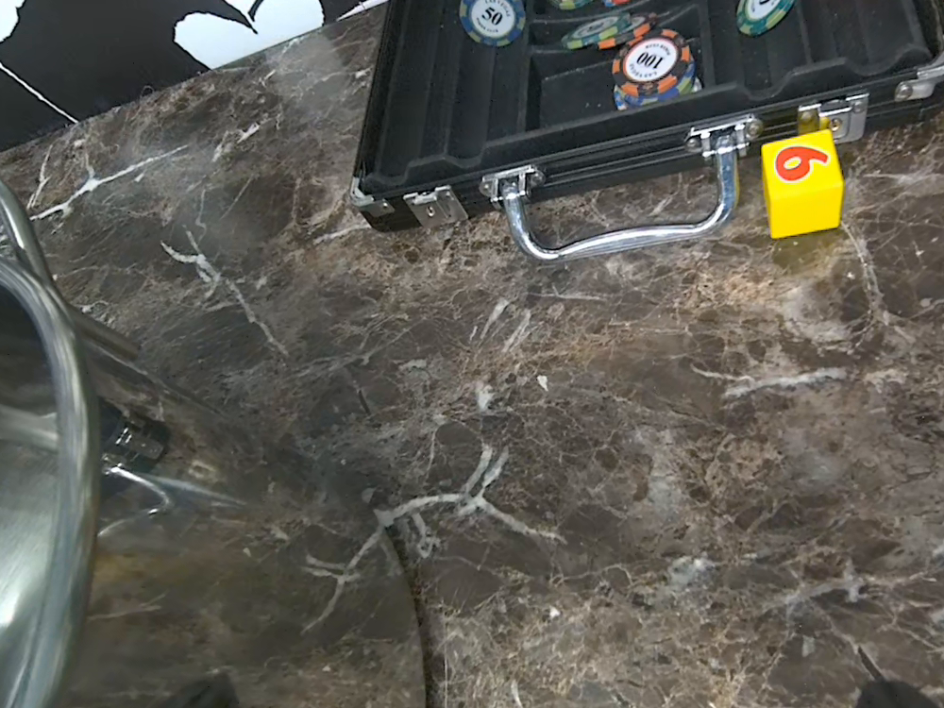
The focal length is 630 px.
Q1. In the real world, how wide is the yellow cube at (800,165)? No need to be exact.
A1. Maybe 3 centimeters.

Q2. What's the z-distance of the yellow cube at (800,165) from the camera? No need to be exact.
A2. Its depth is about 26 centimeters.

